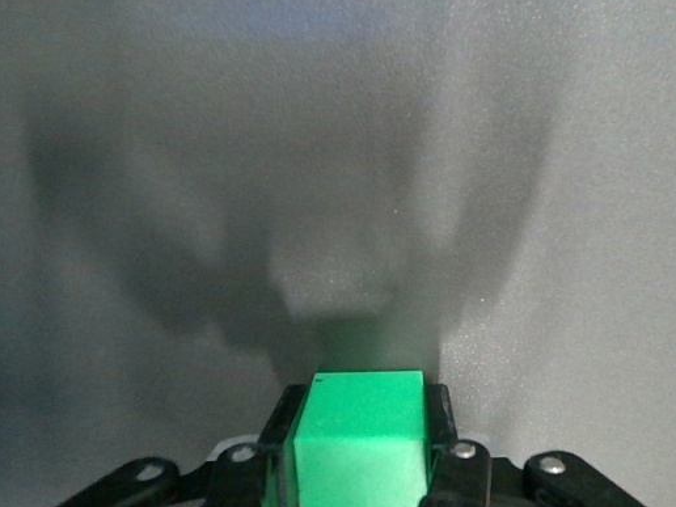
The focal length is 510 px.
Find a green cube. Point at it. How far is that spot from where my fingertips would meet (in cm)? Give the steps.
Where the fingertips would meet: at (367, 436), depth ≈ 16.4 cm
Green cube: at (362, 434), depth ≈ 12.7 cm
Ahead = object depth - fingertip depth = 12.7 - 16.4 = -3.7 cm
Right of the fingertips ≈ 0.1 cm
Down from the fingertips ≈ -1.5 cm
Distance = √(ahead² + right² + down²) = √((-3.7)² + 0.1² + (-1.5)²) = 4.0 cm
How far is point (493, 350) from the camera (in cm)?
15.7
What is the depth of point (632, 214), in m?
0.142
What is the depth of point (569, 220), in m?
0.142
